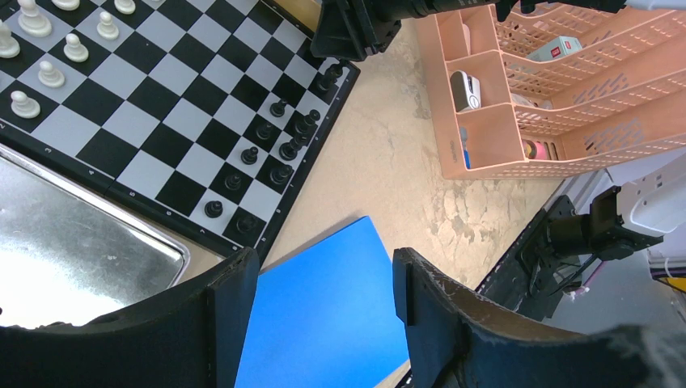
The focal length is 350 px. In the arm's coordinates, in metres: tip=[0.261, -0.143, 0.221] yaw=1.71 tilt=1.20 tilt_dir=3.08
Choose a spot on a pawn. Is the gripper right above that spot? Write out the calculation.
Pawn: at (74, 48)
Spot straight below the gripper: (235, 285)
Offset right in the image ≈ -0.152 m
Offset up in the image ≈ 0.180 m
Image right, in the arm's axes = (cos(yaw), sin(yaw)) = (cos(1.71), sin(1.71)) = (-0.139, 0.990)
Image up, in the arm's axes = (-sin(yaw), cos(yaw)) = (-0.990, -0.139)
Move = offset right × image right + offset up × image up = -0.152 × (-0.139, 0.990) + 0.180 × (-0.990, -0.139) = (-0.157, -0.175) m
Target = tip + move = (0.261, -0.143) + (-0.157, -0.175) = (0.104, -0.318) m
Length of the move = √((-0.157)² + (-0.175)²) = 0.235 m
Lined up (within 0.02 m)? 0.235 ≥ 0.02, so no
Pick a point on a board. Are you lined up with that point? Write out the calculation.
Board: at (155, 112)
Spot straight below the gripper: (235, 285)
Offset right in the image ≈ -0.087 m
Offset up in the image ≈ 0.144 m
Image right, in the arm's axes = (cos(yaw), sin(yaw)) = (cos(1.71), sin(1.71)) = (-0.139, 0.990)
Image up, in the arm's axes = (-sin(yaw), cos(yaw)) = (-0.990, -0.139)
Move = offset right × image right + offset up × image up = -0.087 × (-0.139, 0.990) + 0.144 × (-0.990, -0.139) = (-0.130, -0.106) m
Target = tip + move = (0.261, -0.143) + (-0.130, -0.106) = (0.131, -0.249) m
Length of the move = √((-0.130)² + (-0.106)²) = 0.168 m
Lined up (within 0.02 m)? 0.168 ≥ 0.02, so no
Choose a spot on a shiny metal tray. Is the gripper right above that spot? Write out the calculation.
Shiny metal tray: at (89, 260)
Spot straight below the gripper: (235, 285)
Offset right in the image ≈ -0.113 m
Offset up in the image ≈ 0.015 m
Image right, in the arm's axes = (cos(yaw), sin(yaw)) = (cos(1.71), sin(1.71)) = (-0.139, 0.990)
Image up, in the arm's axes = (-sin(yaw), cos(yaw)) = (-0.990, -0.139)
Move = offset right × image right + offset up × image up = -0.113 × (-0.139, 0.990) + 0.015 × (-0.990, -0.139) = (0.001, -0.114) m
Target = tip + move = (0.261, -0.143) + (0.001, -0.114) = (0.262, -0.257) m
Length of the move = √(0.001² + (-0.114)²) = 0.114 m
Lined up (within 0.02 m)? 0.114 ≥ 0.02, so no
